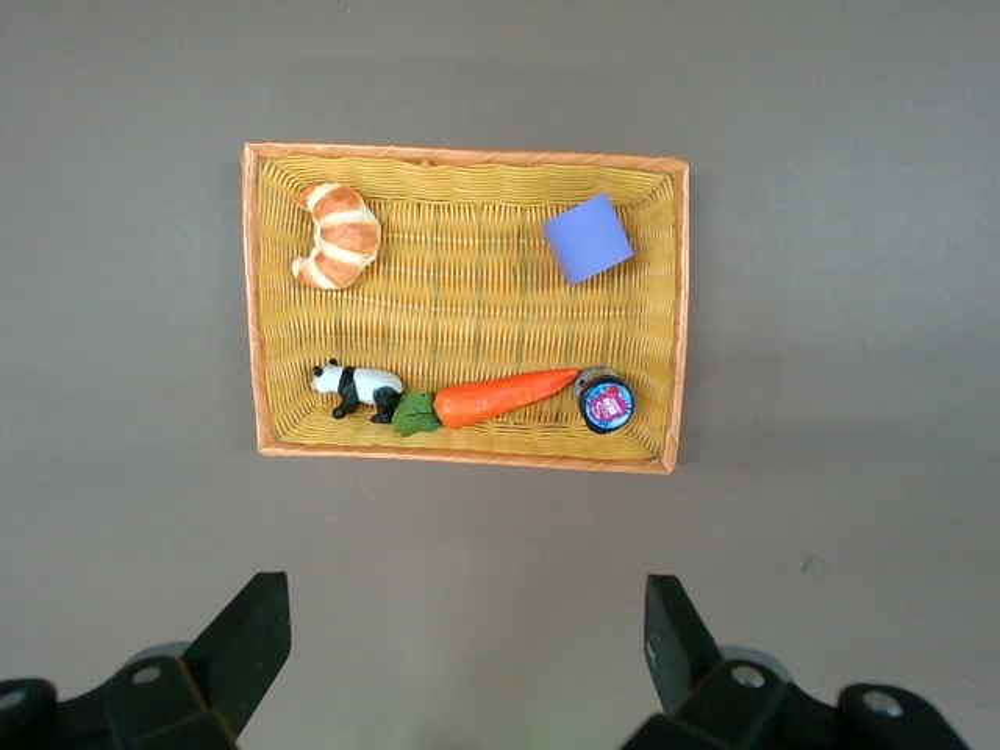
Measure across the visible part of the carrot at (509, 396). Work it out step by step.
Actual span ≈ 12.7 cm
Edges: (435, 409), (563, 388)
Span in pixels = √((563 − 435)² + (409 − 388)²) = 130 px
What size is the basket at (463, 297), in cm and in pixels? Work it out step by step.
Actual span ≈ 40.0 cm
Edges: (247, 299), (687, 316)
Span in pixels = √((687 − 247)² + (316 − 299)²) = 440 px
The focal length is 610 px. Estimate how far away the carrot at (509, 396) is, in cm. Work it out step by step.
Distance = focal length × actual span / span in pixels = 610 × 12.7 / 130 = 59.6 cm
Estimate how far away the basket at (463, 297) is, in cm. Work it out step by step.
Distance = focal length × actual span / span in pixels = 610 × 40.0 / 440 = 55.5 cm
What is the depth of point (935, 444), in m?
0.621
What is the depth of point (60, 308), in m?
0.618
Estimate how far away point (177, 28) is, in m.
0.579
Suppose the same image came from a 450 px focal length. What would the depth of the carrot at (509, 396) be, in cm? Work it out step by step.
Distance = focal length × actual span / span in pixels = 450 × 12.7 / 130 = 44.0 cm
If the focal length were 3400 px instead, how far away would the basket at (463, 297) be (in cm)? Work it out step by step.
Distance = focal length × actual span / span in pixels = 3400 × 40.0 / 440 = 309.1 cm
